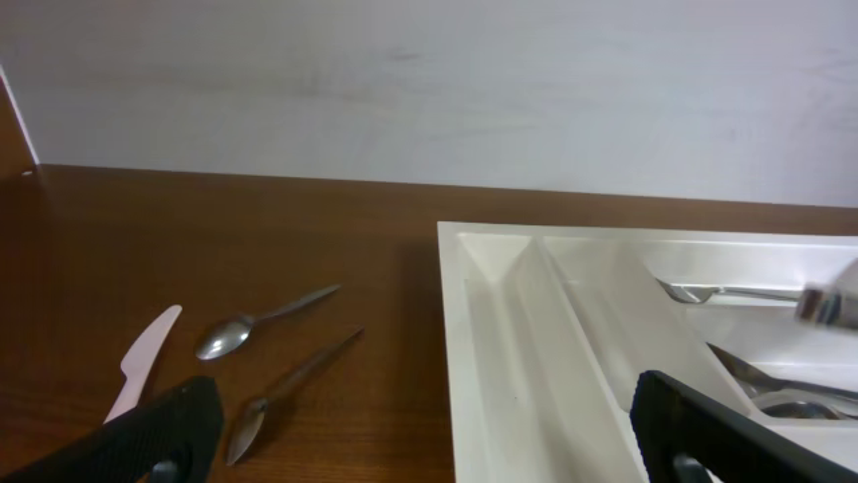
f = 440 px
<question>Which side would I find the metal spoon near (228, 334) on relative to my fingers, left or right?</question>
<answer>left</answer>
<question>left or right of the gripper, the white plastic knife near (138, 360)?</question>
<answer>left</answer>
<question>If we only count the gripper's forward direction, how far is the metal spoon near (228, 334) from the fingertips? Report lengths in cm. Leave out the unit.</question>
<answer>19.1</answer>
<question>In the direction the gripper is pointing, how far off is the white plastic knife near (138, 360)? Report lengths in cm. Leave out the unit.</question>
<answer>17.4</answer>
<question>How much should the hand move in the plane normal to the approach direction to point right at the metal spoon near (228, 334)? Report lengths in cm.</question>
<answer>15.2 to the left / 13.4 down</answer>
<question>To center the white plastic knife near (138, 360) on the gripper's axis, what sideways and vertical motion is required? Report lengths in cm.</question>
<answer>21.3 to the left / 14.4 down</answer>
